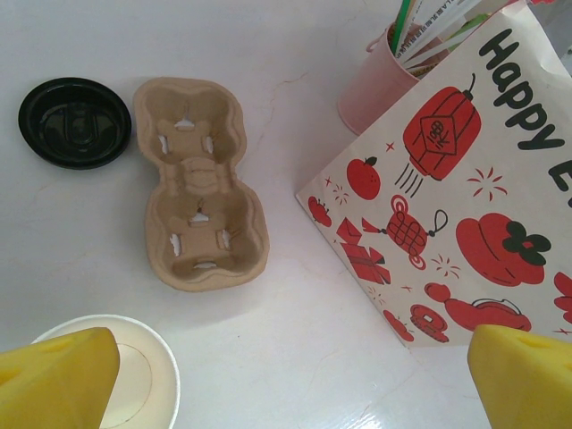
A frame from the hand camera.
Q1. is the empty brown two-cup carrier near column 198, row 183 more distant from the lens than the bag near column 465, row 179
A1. Yes.

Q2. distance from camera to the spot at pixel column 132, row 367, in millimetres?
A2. 281 millimetres.

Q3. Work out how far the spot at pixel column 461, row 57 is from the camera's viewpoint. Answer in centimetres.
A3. 19.7 centimetres.

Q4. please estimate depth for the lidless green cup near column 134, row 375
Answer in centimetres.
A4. 27.9 centimetres.

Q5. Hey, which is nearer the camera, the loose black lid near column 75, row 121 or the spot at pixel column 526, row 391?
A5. The spot at pixel column 526, row 391.

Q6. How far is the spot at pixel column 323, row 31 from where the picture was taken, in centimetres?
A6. 52.3 centimetres.

